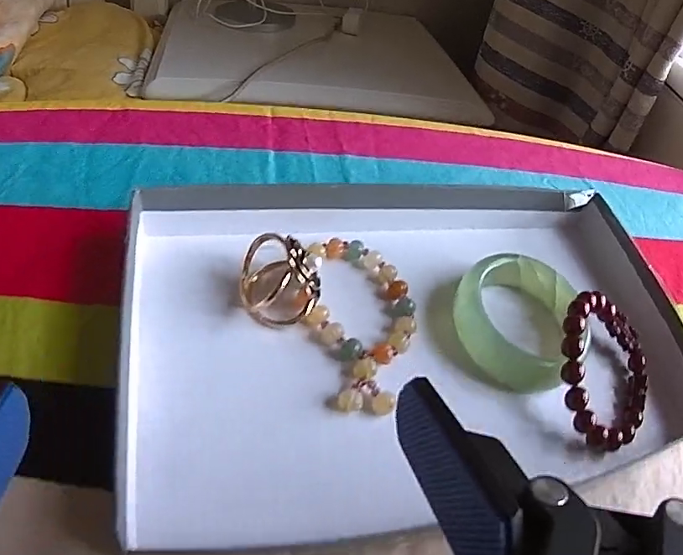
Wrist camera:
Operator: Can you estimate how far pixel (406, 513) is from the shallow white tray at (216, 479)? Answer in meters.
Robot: Estimated: 0.075 m.
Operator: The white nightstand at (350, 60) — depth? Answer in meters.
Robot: Maybe 0.786 m.
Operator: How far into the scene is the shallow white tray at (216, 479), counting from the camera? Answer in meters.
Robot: Roughly 0.180 m from the viewpoint.
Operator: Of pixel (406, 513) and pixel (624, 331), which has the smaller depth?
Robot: Pixel (406, 513), I think.
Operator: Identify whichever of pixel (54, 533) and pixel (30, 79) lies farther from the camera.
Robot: It would be pixel (30, 79).
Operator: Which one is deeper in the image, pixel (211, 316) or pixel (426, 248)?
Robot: Probably pixel (426, 248).
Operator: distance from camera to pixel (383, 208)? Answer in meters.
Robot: Its depth is about 0.282 m.
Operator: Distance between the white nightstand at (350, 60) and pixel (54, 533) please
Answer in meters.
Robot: Around 0.784 m.
